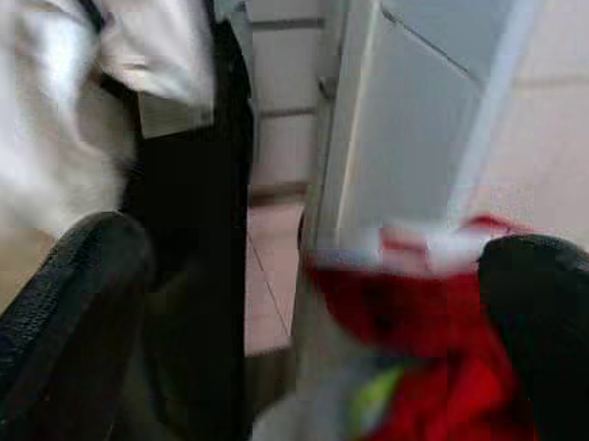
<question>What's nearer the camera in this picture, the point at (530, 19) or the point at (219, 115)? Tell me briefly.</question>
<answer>The point at (530, 19), it seems.</answer>
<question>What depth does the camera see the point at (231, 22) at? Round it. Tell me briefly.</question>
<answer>43 cm from the camera.</answer>
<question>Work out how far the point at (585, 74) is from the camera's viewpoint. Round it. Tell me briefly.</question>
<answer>Depth: 29 cm.</answer>
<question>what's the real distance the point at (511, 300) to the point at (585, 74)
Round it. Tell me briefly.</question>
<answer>That's roughly 24 cm.</answer>
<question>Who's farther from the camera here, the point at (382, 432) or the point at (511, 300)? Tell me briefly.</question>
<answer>It's the point at (382, 432).</answer>
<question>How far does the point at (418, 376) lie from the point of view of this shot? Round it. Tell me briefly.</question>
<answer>Roughly 24 cm.</answer>
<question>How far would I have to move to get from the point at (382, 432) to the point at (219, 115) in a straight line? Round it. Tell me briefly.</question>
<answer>About 32 cm, straight-line.</answer>
